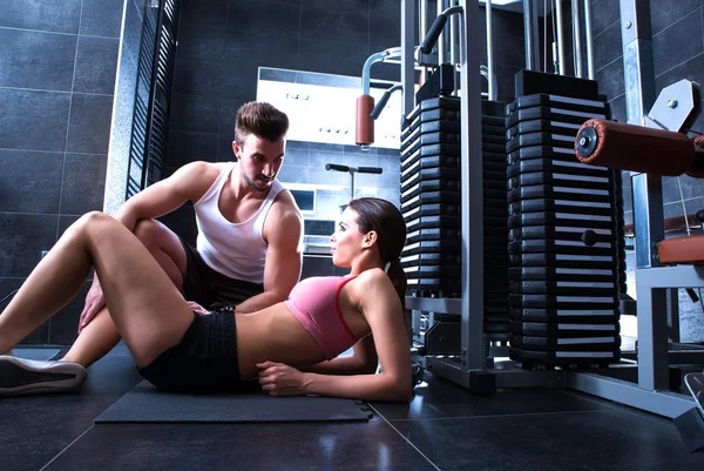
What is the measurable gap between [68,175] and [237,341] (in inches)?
97.3

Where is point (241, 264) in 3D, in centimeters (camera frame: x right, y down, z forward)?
(-45, 12, 198)

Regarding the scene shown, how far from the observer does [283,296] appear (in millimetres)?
1732

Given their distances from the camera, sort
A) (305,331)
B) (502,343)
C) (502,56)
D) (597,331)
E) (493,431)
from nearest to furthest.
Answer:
(493,431) < (305,331) < (597,331) < (502,343) < (502,56)

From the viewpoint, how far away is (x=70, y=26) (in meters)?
3.25

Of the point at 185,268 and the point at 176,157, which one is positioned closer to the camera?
the point at 185,268

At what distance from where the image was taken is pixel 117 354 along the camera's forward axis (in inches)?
96.5

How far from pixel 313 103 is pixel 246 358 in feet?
12.6

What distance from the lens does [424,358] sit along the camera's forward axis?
2.11 meters

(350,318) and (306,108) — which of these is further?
(306,108)

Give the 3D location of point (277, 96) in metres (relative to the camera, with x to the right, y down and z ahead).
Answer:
(-0.72, -1.34, 4.77)

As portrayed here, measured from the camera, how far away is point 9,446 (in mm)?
919

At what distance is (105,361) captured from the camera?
7.16 ft

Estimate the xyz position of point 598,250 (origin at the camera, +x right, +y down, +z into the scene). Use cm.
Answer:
(85, 5, 171)

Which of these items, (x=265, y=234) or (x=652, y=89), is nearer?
(x=652, y=89)

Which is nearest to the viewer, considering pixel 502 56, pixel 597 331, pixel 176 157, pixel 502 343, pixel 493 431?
pixel 493 431

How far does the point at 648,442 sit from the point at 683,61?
377 cm

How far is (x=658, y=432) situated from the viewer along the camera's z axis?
1.14 m

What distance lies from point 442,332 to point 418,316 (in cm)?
74

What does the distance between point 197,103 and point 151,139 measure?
2.89ft

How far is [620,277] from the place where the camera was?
2.22 m

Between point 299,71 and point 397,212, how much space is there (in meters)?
3.64

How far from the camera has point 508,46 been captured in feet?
18.1
